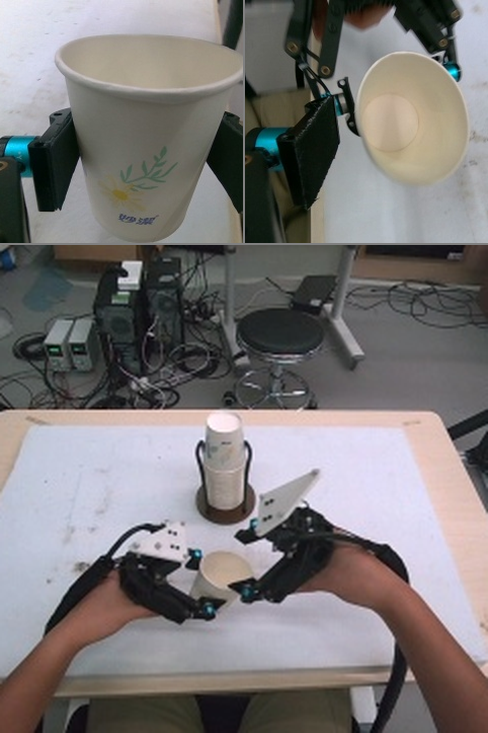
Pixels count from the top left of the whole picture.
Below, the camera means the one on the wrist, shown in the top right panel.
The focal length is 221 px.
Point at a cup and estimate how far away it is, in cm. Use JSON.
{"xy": [412, 119], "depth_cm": 16.8}
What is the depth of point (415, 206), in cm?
22.2
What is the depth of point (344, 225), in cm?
21.5
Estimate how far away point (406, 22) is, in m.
0.170
